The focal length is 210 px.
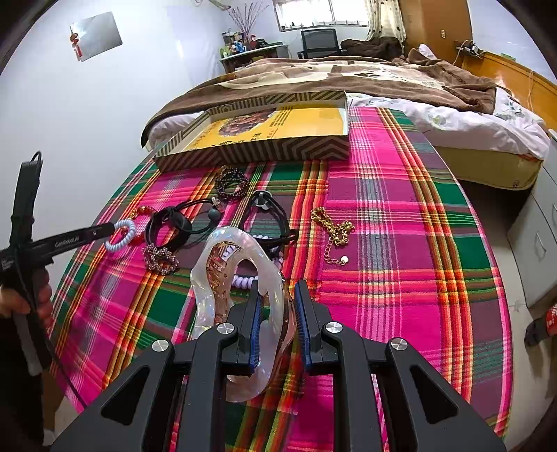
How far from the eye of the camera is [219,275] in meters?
0.123

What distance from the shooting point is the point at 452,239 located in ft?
0.482

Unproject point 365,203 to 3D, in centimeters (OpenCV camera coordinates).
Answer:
(8.6, -2.9, 19.6)

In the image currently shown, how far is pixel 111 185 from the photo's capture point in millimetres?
1118

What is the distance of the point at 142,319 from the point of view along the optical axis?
161 mm

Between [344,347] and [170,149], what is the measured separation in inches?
16.88

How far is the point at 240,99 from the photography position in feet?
2.280

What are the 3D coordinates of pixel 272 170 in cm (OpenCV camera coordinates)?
(-0.6, -7.9, 26.3)

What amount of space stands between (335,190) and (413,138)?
18.8cm

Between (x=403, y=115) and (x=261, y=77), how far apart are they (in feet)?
2.752

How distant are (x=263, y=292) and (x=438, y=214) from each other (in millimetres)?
184

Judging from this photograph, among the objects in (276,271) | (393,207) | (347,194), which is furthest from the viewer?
(347,194)

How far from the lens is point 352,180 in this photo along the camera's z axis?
221 millimetres

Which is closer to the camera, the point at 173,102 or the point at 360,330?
the point at 360,330

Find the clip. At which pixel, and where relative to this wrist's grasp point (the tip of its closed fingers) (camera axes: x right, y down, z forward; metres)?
(271, 283), offset (-0.004, -0.011, -0.021)

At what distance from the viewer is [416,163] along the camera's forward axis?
22.1cm

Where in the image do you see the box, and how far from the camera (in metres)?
[265, 152], 0.267 metres

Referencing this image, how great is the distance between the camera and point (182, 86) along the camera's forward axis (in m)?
1.530

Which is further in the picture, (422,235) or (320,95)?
(320,95)
